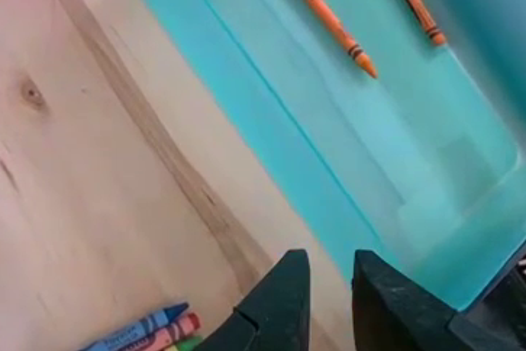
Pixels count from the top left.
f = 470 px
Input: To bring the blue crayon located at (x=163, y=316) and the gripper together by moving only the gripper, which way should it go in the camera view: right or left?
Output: left
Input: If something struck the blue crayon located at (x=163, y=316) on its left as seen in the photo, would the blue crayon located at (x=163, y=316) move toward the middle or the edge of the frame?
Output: the middle
